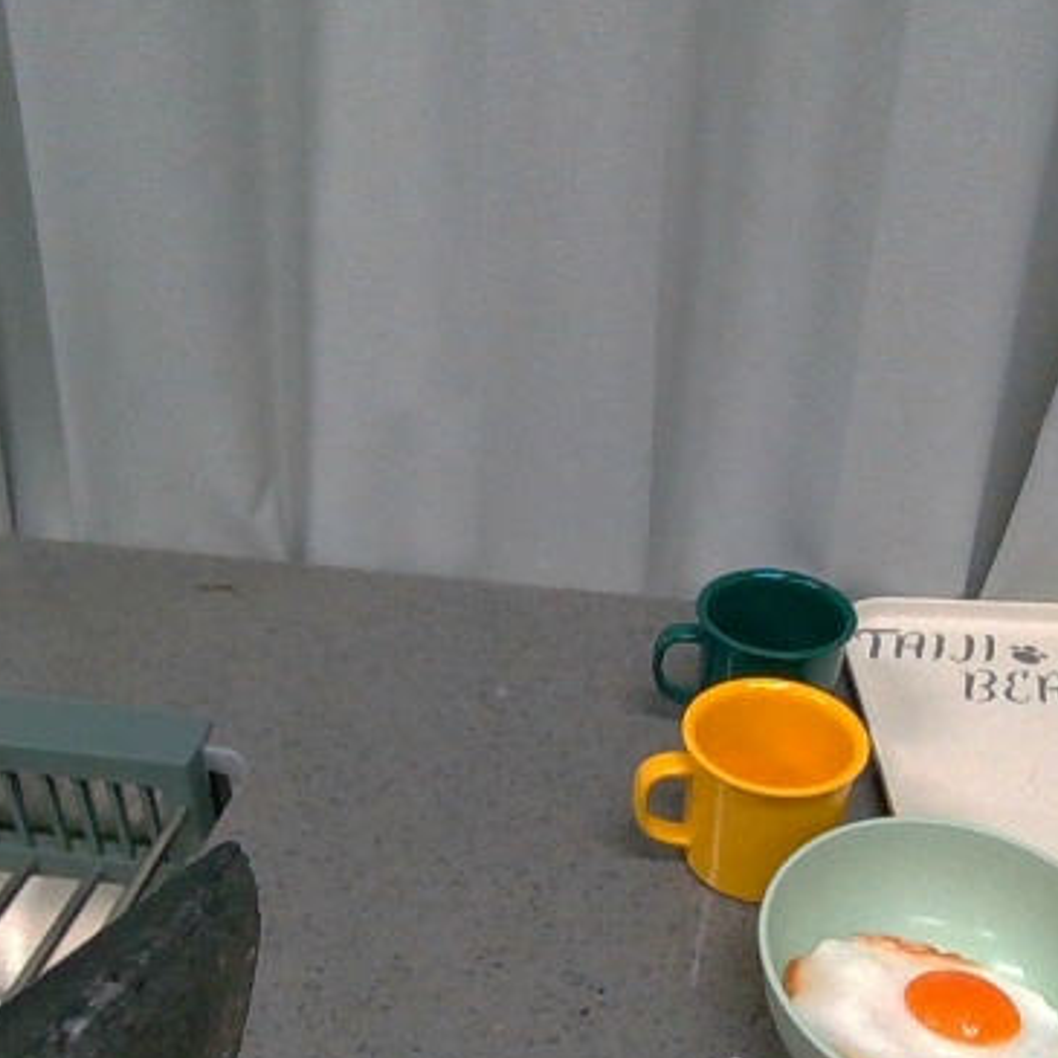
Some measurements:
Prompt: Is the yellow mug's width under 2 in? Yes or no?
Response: no

